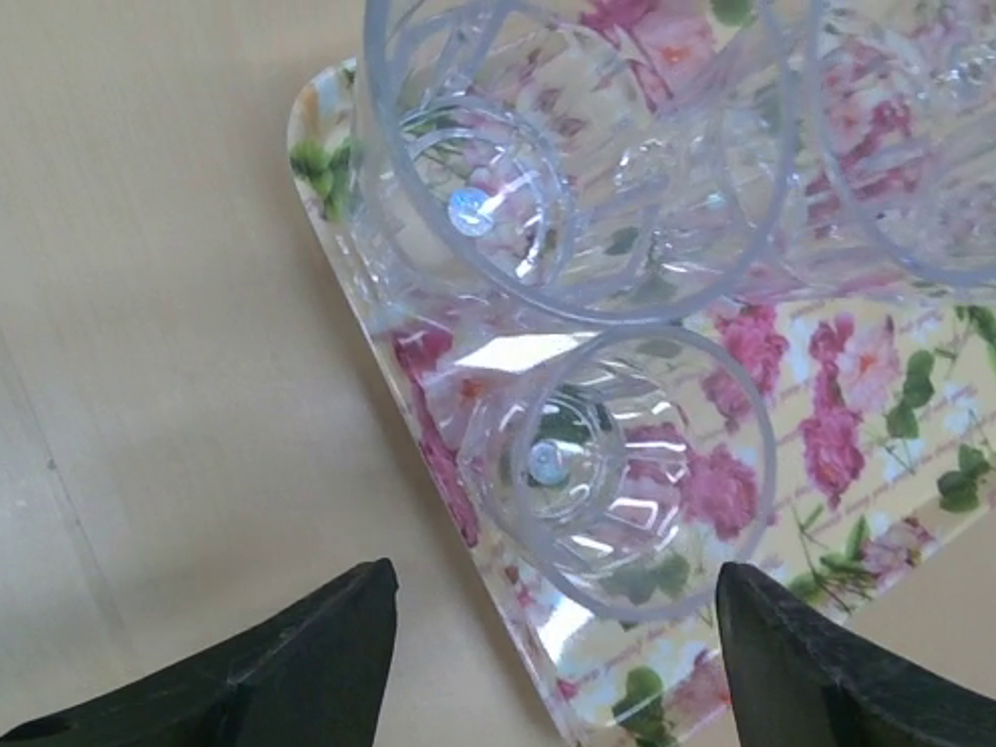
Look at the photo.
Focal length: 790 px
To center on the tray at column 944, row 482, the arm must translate right.
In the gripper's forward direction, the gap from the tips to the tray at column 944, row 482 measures 0.118 m.
